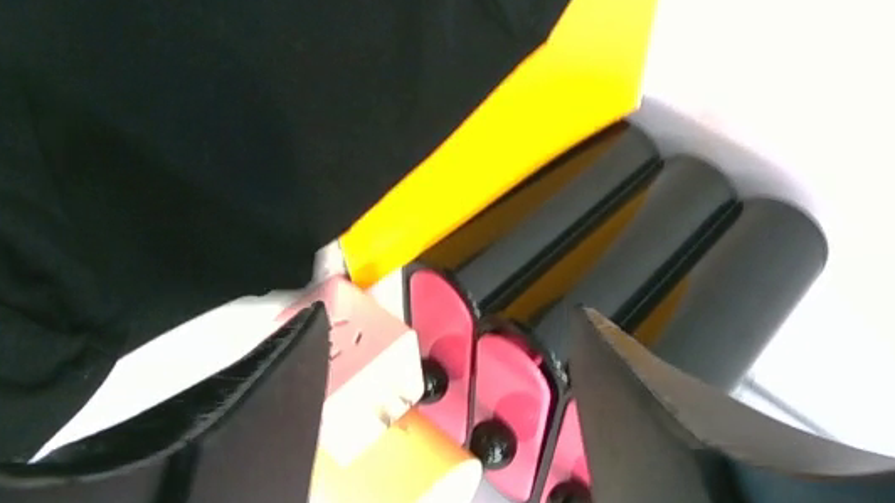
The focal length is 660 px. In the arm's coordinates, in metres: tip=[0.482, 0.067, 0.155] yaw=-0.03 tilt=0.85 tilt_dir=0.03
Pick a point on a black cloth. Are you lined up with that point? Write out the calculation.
Black cloth: at (202, 34)
Going straight down, the gripper lands at: (139, 95)
Offset right in the picture ≈ 0.026 m
Offset up in the picture ≈ 0.011 m
Picture right, in the arm's axes = (cos(yaw), sin(yaw)) = (cos(-0.03), sin(-0.03)) = (1.000, -0.030)
Picture up, in the arm's axes = (-sin(yaw), cos(yaw)) = (0.030, 1.000)
Move = offset right · picture right + offset up · picture up = 0.026 · (1.000, -0.030) + 0.011 · (0.030, 1.000) = (0.026, 0.010) m
New position = tip + move = (0.482, 0.067) + (0.026, 0.010) = (0.508, 0.077) m
Length of the move = √(0.026² + 0.010²) = 0.028 m
Lined up (within 0.02 m)? 0.028 ≥ 0.02, so no
